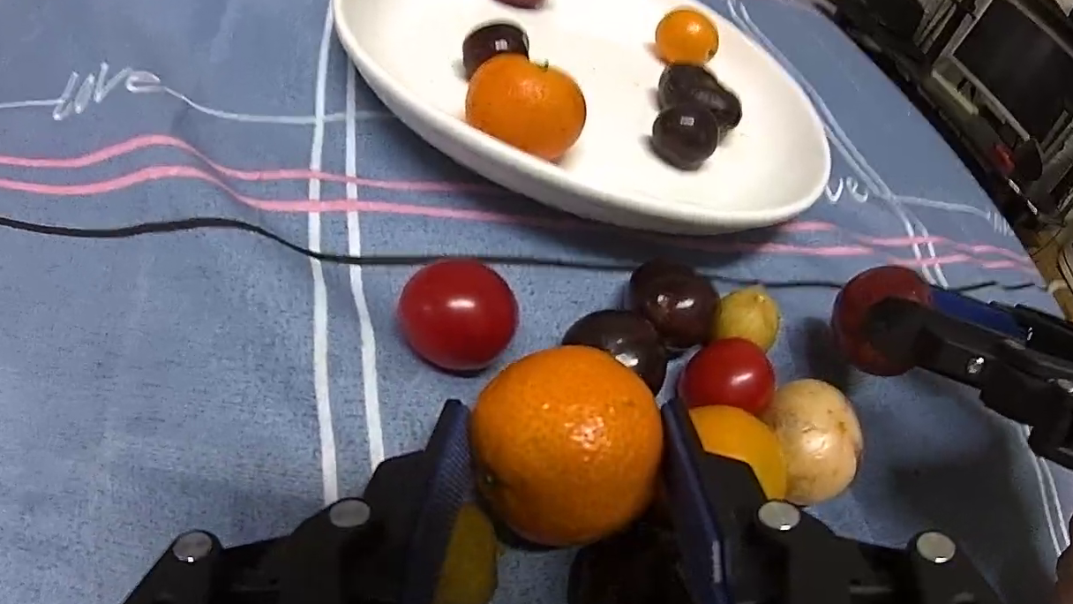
is the orange near (564, 432) more than 8.7 cm across
[A] Yes
[B] No
[B] No
Which direction on screen, down or up, brings the white plate near (408, 2) to the orange near (564, 432)?
[A] up
[B] down
[B] down
What is the depth of the orange near (564, 432) relative to the white plate near (408, 2), as seen from the camera: closer or farther?
[A] closer
[B] farther
[A] closer
